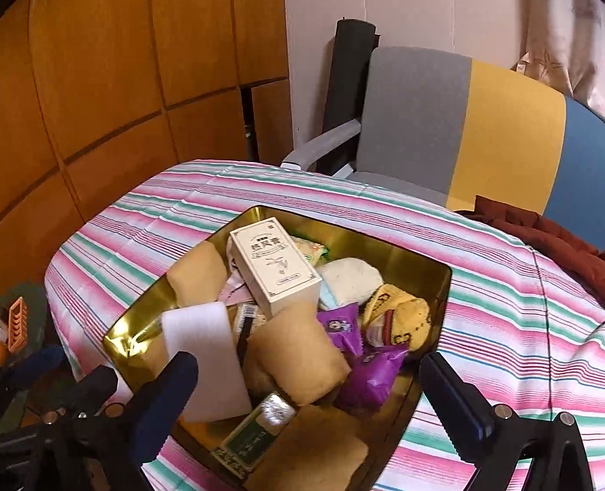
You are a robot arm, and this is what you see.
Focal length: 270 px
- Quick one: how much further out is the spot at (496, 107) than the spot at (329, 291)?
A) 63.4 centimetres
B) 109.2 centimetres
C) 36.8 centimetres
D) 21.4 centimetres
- C
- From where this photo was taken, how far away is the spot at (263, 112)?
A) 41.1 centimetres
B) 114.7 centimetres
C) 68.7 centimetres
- B
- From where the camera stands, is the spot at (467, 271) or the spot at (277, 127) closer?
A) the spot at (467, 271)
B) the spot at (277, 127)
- A
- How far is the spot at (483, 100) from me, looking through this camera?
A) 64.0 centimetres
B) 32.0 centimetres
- A
